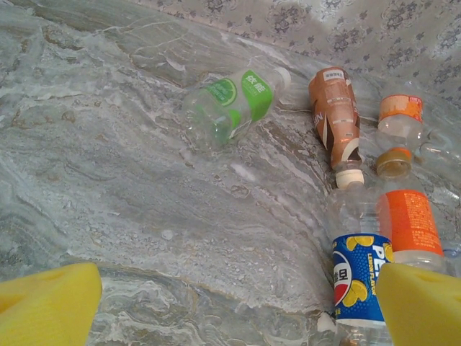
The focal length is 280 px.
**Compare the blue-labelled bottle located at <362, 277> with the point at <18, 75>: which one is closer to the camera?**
the blue-labelled bottle located at <362, 277>

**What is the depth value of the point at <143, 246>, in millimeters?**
It's roughly 261 mm from the lens.

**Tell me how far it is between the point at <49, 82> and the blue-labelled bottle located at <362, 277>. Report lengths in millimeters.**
My estimate is 383 mm.

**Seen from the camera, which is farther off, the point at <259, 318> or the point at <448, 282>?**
That would be the point at <259, 318>.

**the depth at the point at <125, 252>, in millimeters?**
254 mm, roughly.

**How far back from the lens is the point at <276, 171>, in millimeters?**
It's about 349 mm away.

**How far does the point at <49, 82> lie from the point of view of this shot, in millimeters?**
Its depth is about 314 mm.

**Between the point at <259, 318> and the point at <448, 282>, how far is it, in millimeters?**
My estimate is 218 mm.

